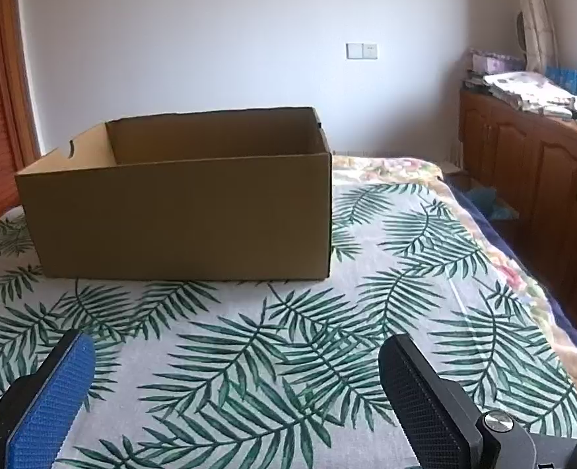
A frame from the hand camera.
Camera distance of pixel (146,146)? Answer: 0.549 meters
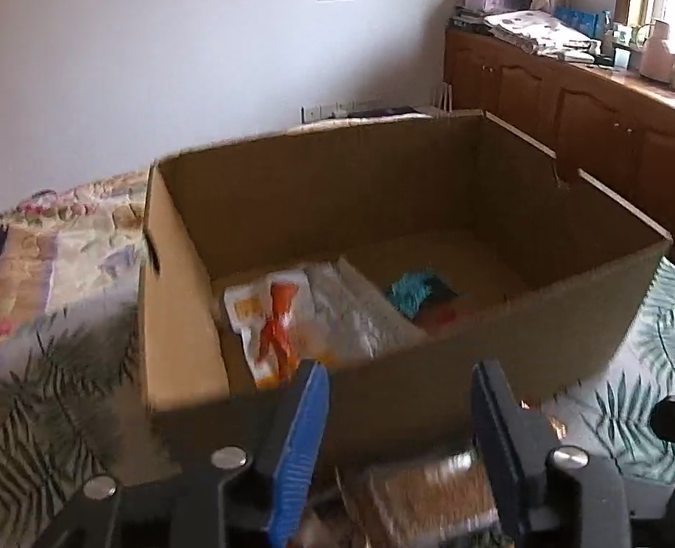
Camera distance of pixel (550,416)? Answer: 0.272 meters
